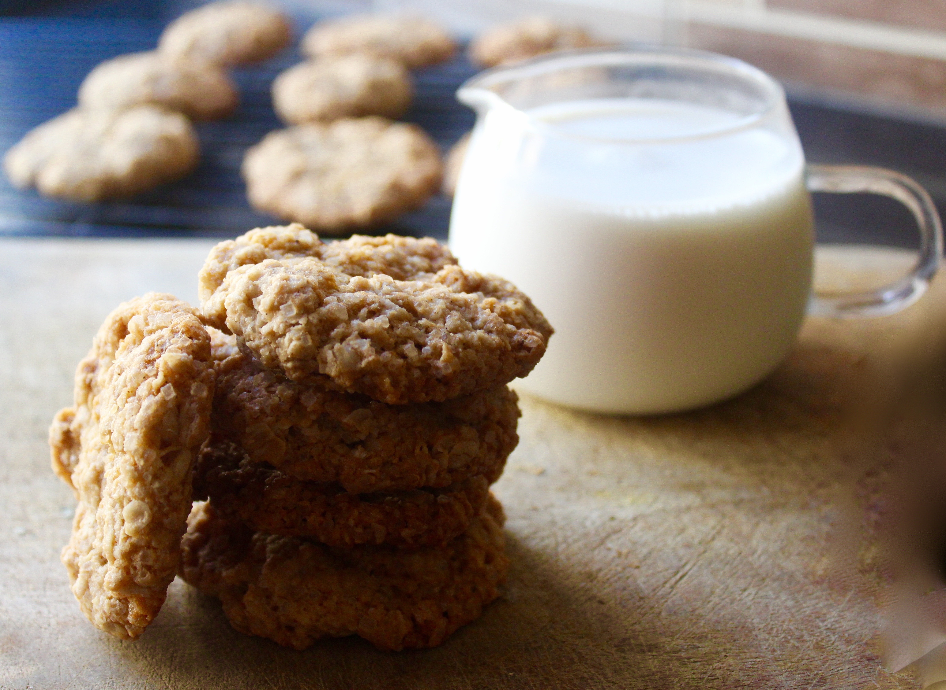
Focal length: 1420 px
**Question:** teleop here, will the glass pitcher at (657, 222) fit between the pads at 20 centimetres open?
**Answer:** Yes.

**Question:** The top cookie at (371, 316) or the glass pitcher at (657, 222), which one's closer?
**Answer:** The top cookie.

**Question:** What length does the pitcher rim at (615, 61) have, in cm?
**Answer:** 8.2 centimetres.

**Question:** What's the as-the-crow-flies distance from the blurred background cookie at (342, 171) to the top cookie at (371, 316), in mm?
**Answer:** 286 millimetres.

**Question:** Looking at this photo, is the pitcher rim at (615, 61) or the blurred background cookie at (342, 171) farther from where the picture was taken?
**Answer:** The blurred background cookie.

